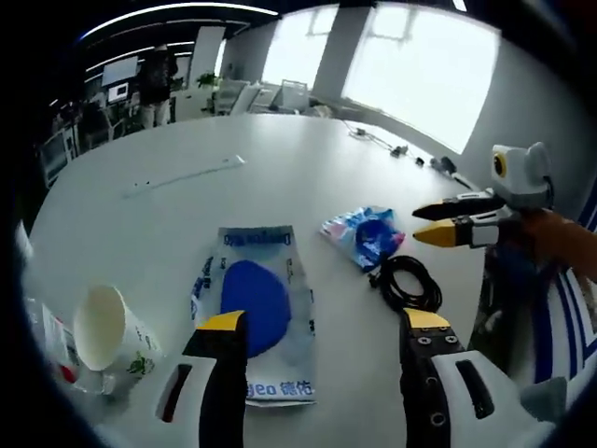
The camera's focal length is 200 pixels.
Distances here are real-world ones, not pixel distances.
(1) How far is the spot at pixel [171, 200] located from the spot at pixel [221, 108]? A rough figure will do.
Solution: 2823 mm
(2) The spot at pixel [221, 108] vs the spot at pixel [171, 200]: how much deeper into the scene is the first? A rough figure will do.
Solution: 1940 mm
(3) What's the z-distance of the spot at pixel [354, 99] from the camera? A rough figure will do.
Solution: 2135 mm
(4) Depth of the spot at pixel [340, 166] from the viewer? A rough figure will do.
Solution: 544 mm
